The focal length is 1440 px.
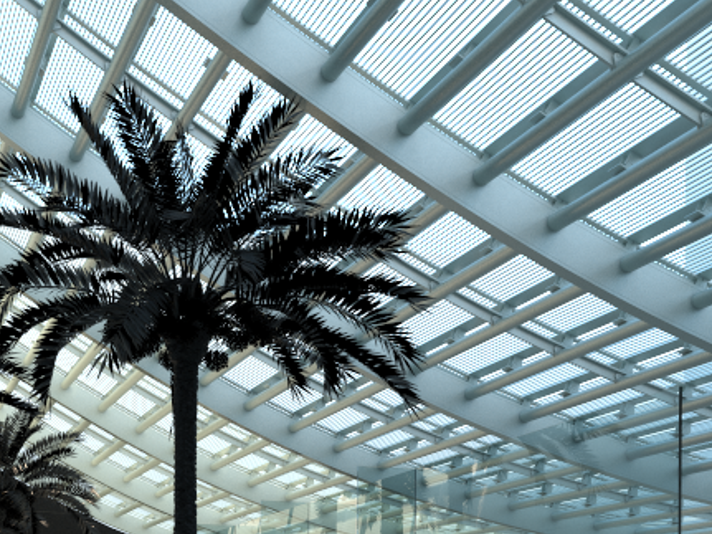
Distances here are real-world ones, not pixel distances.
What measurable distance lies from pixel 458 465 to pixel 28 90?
1077cm

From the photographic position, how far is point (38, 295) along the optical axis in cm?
2642

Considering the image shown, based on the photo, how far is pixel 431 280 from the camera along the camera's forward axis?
19068 mm

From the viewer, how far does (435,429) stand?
2559 cm

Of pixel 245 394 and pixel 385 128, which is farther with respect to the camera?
pixel 245 394

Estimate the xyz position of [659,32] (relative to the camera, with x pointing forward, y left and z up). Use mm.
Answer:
(12707, -2458, 1824)

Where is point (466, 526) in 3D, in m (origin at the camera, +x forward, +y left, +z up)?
(10.84, -0.85, -1.92)

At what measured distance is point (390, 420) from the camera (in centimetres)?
2497

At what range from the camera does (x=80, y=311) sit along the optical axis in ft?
46.2

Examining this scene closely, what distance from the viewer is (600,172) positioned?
1557 cm

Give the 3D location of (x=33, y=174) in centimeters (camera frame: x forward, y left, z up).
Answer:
(1412, 305, 85)

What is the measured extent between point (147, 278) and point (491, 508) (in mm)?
4705

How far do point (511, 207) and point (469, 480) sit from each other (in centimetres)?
567

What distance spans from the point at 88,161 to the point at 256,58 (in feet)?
20.3

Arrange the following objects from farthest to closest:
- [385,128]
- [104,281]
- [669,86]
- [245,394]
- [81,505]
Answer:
[81,505], [245,394], [104,281], [385,128], [669,86]

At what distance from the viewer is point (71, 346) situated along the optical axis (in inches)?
1165

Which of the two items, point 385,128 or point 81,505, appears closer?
point 385,128

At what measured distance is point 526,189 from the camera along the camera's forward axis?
16286 mm

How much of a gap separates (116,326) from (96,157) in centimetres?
826

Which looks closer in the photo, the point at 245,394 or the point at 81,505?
the point at 245,394

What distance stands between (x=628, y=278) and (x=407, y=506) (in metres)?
5.50

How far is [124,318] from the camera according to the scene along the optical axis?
13273mm

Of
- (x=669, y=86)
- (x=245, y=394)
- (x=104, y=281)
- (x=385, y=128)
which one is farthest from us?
(x=245, y=394)
